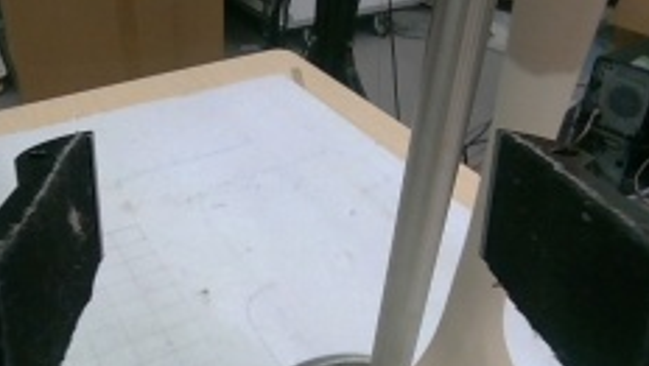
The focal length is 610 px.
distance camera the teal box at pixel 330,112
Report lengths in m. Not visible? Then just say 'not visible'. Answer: not visible
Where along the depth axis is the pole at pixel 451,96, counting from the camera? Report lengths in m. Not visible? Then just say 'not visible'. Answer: 0.213 meters
